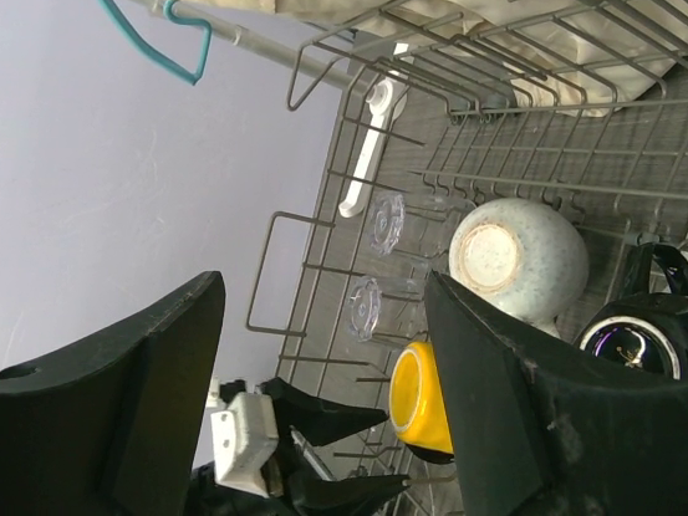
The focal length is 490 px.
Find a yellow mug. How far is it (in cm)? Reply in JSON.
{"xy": [418, 417], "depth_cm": 37.3}
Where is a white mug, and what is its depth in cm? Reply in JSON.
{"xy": [518, 254], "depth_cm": 33.3}
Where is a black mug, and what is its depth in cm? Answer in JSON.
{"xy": [676, 335], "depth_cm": 20.9}
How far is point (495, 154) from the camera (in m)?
0.538
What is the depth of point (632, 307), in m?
0.231
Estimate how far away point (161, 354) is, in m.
0.096
